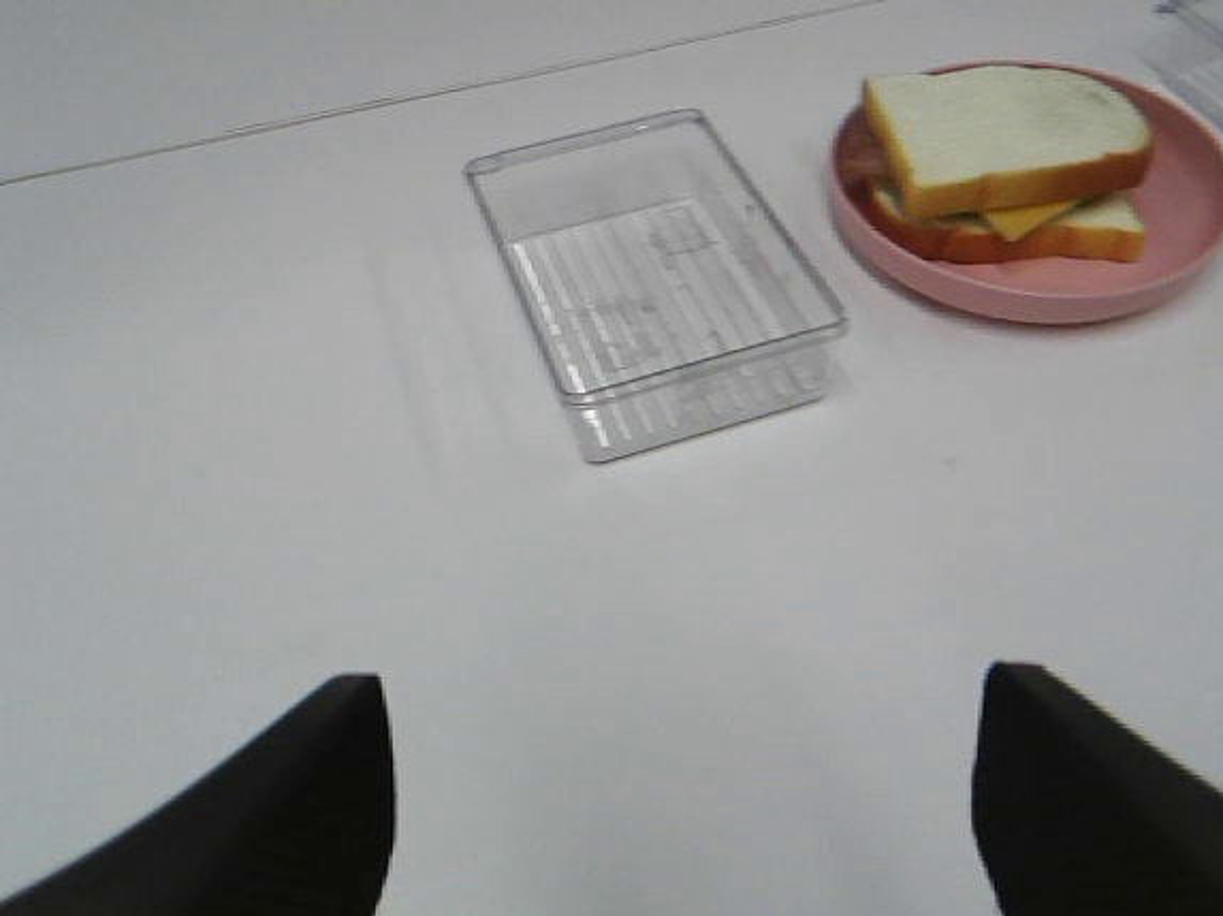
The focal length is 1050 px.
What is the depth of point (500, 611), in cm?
42.4
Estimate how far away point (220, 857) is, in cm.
8.0
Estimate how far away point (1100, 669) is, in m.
0.40
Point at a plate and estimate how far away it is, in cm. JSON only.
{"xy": [1187, 193], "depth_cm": 56.4}
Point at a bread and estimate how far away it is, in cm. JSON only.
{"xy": [989, 137], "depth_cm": 53.5}
